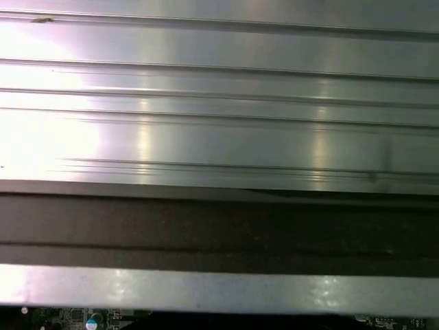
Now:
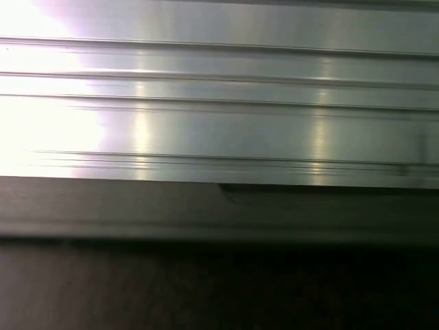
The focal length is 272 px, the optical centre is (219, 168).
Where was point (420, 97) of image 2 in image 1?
[411, 116]
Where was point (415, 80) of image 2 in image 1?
[407, 100]
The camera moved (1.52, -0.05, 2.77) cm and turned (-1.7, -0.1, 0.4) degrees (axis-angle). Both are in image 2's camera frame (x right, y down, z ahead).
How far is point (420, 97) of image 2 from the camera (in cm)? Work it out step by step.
Match in image 1: (411, 116)
Lens distortion: small
Corrected for the turn = (411, 116) rotated by (1.7, 0.1, -0.4) degrees = (413, 106)
Parallax in y = 106 - 97 = 9 px, too small to triangulate
Depth by eye ~ 18.5 cm
